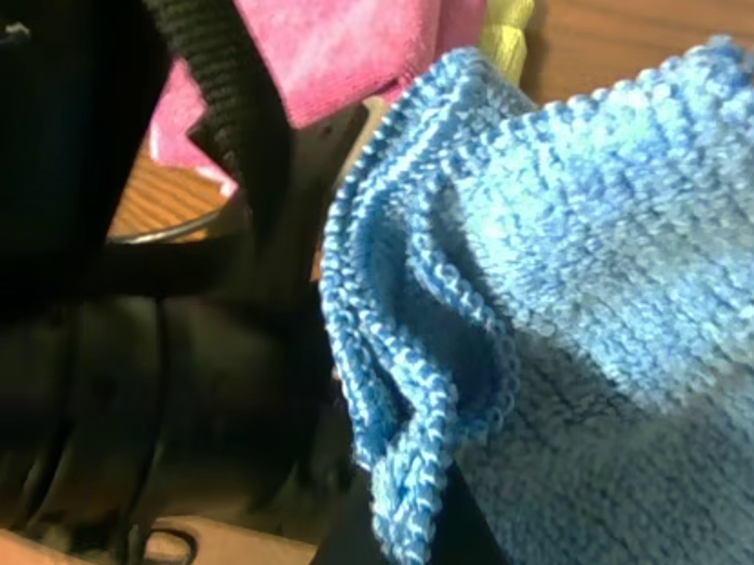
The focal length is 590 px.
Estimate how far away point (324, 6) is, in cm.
29.5
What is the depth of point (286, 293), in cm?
15.5
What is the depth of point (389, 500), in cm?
7.6
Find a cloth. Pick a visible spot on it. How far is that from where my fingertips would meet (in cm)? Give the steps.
Where the fingertips would meet: at (396, 497), depth ≈ 9.5 cm
Cloth: at (509, 4), depth ≈ 31.2 cm
Ahead = object depth − fingertip depth = 31.2 − 9.5 = 21.7 cm
Right of the fingertips ≈ 6.0 cm
Down from the fingertips ≈ -18.2 cm
Distance = √(ahead² + right² + down²) = √(21.7² + 6.0² + (-18.2)²) = 29.0 cm
